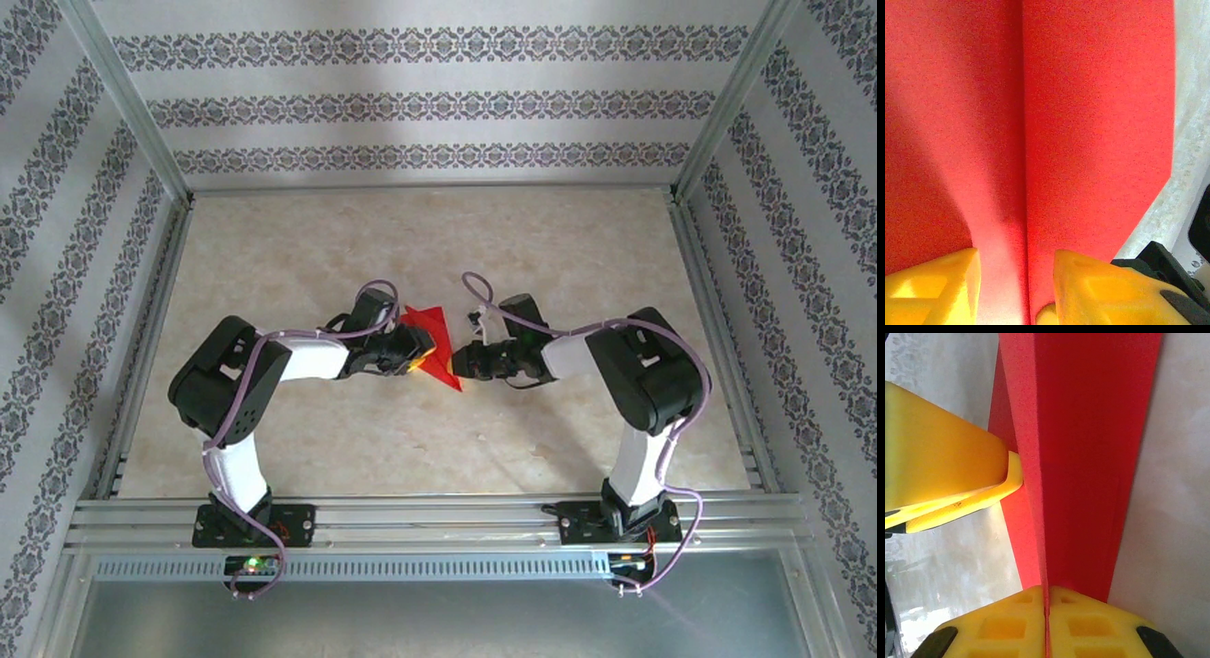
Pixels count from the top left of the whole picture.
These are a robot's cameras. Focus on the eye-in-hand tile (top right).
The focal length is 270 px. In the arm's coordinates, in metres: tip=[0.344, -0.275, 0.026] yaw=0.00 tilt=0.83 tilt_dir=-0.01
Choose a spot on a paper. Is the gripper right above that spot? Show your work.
Paper: pixel (1005, 121)
Going straight down, the gripper lands at: (996, 247)
Offset right in the picture ≈ 0.006 m
Offset up in the picture ≈ 0.048 m
Picture right, in the arm's axes = (cos(yaw), sin(yaw)) = (cos(0.00), sin(0.00)) = (1.000, 0.000)
Picture up, in the arm's axes = (-sin(yaw), cos(yaw)) = (0.000, 1.000)
Move = offset right × picture right + offset up × picture up = 0.006 × (1.000, 0.000) + 0.048 × (0.000, 1.000) = (0.006, 0.048) m
Target = tip + move = (0.344, -0.275) + (0.006, 0.048) = (0.350, -0.227) m
Distance to move = √(0.006² + 0.048²) = 0.048 m
Lined up (within 0.02 m)? 0.048 ≥ 0.02, so no
